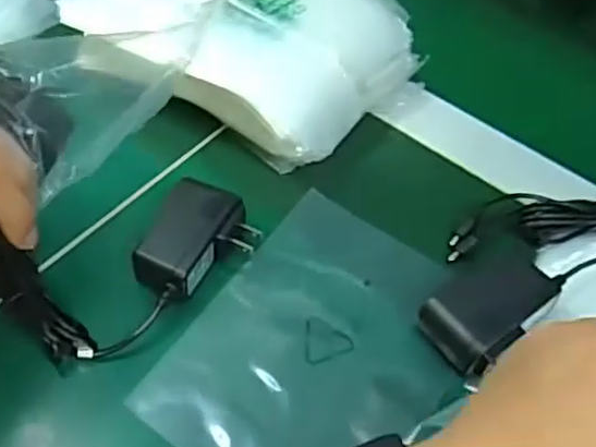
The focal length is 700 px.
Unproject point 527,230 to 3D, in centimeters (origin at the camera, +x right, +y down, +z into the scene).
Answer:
(14.6, 0.4, 47.0)

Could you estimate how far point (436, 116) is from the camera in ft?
1.745

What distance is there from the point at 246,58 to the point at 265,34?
0.022 m

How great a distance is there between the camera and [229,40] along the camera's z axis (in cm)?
47.6

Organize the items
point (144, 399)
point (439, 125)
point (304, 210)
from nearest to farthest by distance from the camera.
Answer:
point (144, 399), point (304, 210), point (439, 125)

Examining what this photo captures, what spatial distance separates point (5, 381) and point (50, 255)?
85 millimetres

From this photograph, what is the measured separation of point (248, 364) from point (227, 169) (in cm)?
14.6

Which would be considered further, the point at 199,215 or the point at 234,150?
the point at 234,150

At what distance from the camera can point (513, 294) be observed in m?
0.421

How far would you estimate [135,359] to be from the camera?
382mm

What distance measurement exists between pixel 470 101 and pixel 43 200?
34.56 inches

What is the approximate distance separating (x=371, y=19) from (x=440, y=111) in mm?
87

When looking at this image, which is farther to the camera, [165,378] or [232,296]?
[232,296]

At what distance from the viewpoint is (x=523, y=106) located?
3.429 ft

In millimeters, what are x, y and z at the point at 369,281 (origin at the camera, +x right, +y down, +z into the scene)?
(43, 35, 438)

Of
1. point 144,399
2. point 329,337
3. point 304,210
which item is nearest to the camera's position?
point 144,399

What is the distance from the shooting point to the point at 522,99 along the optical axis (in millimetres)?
1044

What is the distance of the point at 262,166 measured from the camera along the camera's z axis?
0.487 metres

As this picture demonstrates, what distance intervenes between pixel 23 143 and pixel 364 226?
0.227 metres

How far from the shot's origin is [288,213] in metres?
0.459

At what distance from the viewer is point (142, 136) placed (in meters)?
0.492

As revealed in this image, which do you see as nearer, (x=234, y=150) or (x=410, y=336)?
(x=410, y=336)

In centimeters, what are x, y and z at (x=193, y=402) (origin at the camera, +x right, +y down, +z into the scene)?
(-5.6, 9.4, 37.3)
